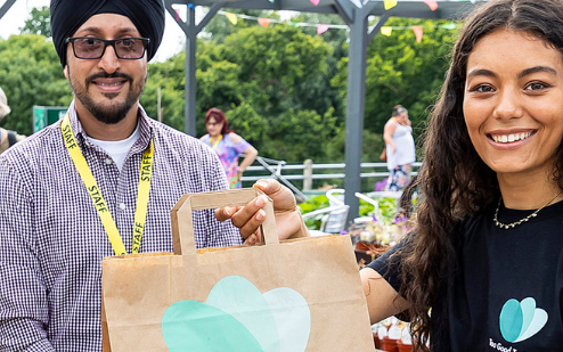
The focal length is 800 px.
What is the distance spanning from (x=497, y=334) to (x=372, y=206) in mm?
8102

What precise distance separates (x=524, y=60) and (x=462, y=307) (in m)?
0.48

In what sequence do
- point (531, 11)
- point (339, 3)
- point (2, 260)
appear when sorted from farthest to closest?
point (339, 3)
point (2, 260)
point (531, 11)

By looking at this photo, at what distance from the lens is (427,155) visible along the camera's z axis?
179 cm

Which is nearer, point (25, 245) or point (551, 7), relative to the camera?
point (551, 7)

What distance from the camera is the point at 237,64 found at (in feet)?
97.1

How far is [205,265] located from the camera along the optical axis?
1299 millimetres

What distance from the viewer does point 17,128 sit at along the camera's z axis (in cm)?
2503

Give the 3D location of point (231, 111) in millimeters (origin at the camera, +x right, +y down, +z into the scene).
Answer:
(-1805, -2347, 28863)

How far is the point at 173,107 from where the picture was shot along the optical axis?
27727mm

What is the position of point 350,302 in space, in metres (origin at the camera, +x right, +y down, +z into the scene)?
(0.12, 0.21, 1.37)

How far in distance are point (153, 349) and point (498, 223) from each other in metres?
0.74

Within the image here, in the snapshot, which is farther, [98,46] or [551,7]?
[98,46]

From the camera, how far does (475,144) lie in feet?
5.13

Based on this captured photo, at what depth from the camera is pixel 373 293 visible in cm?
175

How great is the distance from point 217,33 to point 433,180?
104 feet

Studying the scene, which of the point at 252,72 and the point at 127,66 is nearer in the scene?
the point at 127,66

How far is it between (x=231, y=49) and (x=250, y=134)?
3.42m

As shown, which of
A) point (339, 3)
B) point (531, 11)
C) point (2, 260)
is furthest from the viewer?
point (339, 3)

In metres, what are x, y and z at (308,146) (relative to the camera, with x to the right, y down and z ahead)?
(0.94, -1.08, 29.27)

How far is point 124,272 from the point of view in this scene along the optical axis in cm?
126

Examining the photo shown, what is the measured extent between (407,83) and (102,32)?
93.9 feet

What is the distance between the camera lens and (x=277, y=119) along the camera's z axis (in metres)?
29.4
